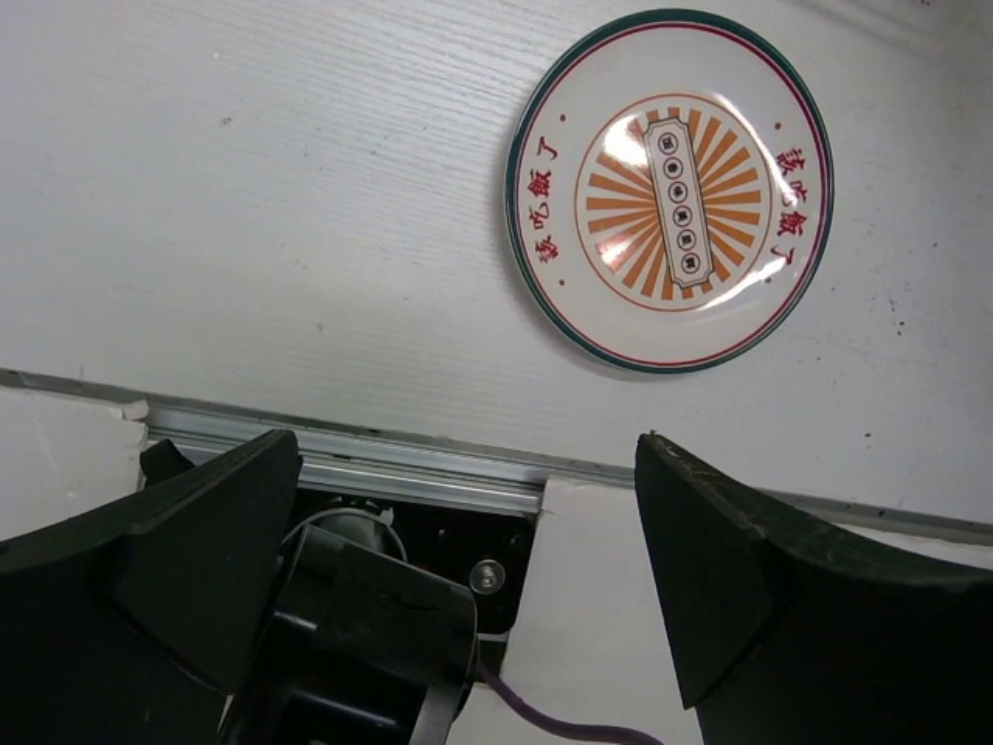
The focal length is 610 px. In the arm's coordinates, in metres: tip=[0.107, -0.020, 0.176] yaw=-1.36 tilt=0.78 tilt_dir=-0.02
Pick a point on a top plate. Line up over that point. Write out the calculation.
Top plate: pixel (671, 177)
Where the gripper would land: (406, 368)
Offset right in the picture ≈ 0.141 m
Offset up in the picture ≈ 0.099 m
Picture right, in the arm's axes = (cos(yaw), sin(yaw)) = (cos(-1.36), sin(-1.36)) = (0.209, -0.978)
Picture up, in the arm's axes = (-sin(yaw), cos(yaw)) = (0.978, 0.209)
Move = offset right × picture right + offset up × picture up = 0.141 × (0.209, -0.978) + 0.099 × (0.978, 0.209) = (0.126, -0.117) m
Goal = tip + move = (0.107, -0.020) + (0.126, -0.117) = (0.233, -0.137) m
Length of the move = √(0.126² + (-0.117)²) = 0.172 m
Lined up to begin with (within 0.02 m)? 0.172 ≥ 0.02, so no
